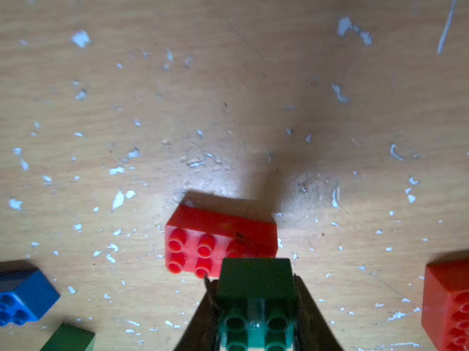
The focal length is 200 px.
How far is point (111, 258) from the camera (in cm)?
14.7
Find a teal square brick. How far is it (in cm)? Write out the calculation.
Pixel: (257, 294)
Edges: (221, 306), (297, 306)
Size in the image = 297 - 221 = 76 px
Actual size ≈ 2.9 cm
Depth = focal length · actual size / size in the image = 200 · 2.9 / 76 = 7.6 cm
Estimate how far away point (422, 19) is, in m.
0.081
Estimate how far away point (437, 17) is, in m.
0.081
